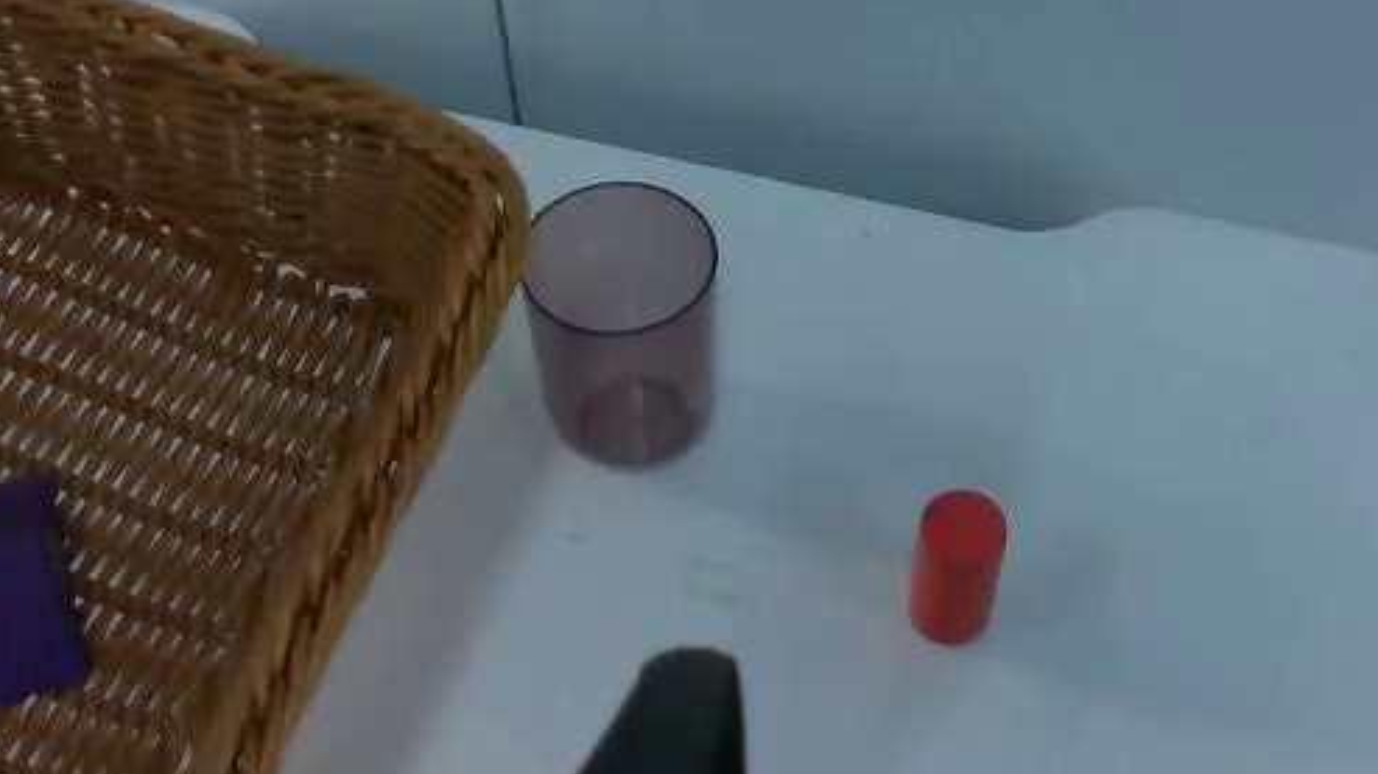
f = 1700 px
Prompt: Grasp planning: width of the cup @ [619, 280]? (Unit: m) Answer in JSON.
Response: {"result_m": 0.062}

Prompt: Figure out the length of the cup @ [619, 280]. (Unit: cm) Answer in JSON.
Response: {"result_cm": 10.8}

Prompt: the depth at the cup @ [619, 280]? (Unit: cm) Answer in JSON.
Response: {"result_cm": 63.5}

